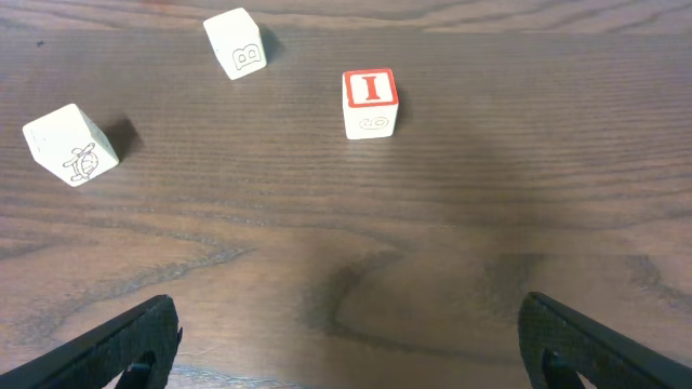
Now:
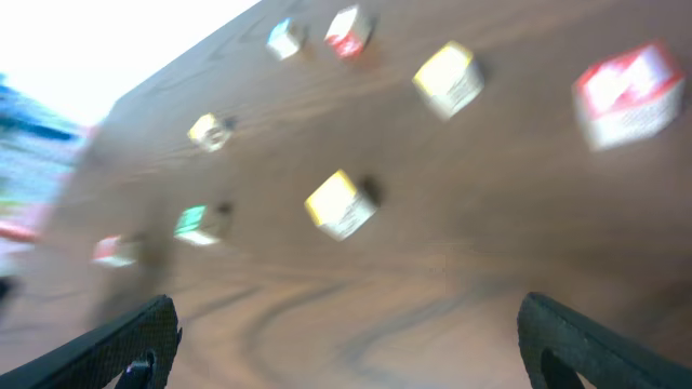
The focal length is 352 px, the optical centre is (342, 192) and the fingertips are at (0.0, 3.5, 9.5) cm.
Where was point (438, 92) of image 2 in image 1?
[222, 48]
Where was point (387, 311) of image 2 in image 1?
[106, 276]
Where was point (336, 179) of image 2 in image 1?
[70, 112]
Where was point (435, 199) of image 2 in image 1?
[194, 159]
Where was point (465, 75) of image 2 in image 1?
[253, 42]
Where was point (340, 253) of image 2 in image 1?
[60, 203]
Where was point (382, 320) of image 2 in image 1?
[96, 286]
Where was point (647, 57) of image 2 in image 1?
[385, 76]
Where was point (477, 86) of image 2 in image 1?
[263, 58]
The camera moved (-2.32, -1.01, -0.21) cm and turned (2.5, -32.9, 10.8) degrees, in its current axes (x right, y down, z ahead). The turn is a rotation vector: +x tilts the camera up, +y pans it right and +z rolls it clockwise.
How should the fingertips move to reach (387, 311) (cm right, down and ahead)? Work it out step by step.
Same point in image 1: (106, 276)
Lens distortion: small
With the camera's turn undone = (106, 276) rotated by (-2.5, 32.9, -10.8) degrees = (351, 297)
Shift in x = 351 − 387 = -36 px
Pixels from centre = 351 − 342 = 9 px
Depth = (focal length × move right − pixels from centre × move ahead) ÷ shift = (352 × (-2.32) − 9 × (-0.21)) ÷ (-36) = (-816.64 − (-1.89)) ÷ (-36) = -814.75 ÷ (-36) = 22.6 cm
Right of the camera = (x − centre x) × depth ÷ focal length = (387 − 342) × 22.6 ÷ 352 = 2.9 cm
Down from the camera = (y − centre y) × depth ÷ focal length = (311 − 192) × 22.6 ÷ 352 = 7.6 cm
From the fingertips = (right, down, depth) − fingertips = (2.9, 7.6, 22.6) − (0.0, 3.5, 9.5) = (2.9, 4.1, 13.1) cm
Between the fingers? no
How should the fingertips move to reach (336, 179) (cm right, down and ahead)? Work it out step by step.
Same point in image 1: (70, 112)
Lens distortion: small, but there's too little parallax to triangulate reliably
Estimated depth ≈ 25.5 cm
Right of the camera = (x − centre x) × depth ÷ focal length = (336 − 342) × 25.5 ÷ 352 = -0.4 cm
Down from the camera = (y − centre y) × depth ÷ focal length = (179 − 192) × 25.5 ÷ 352 = -0.9 cm
From the fingertips = (right, down, depth) − fingertips = (-0.4, -0.9, 25.5) − (0.0, 3.5, 9.5) = (-0.4, -4.4, 16.0) cm
Between the fingers? no
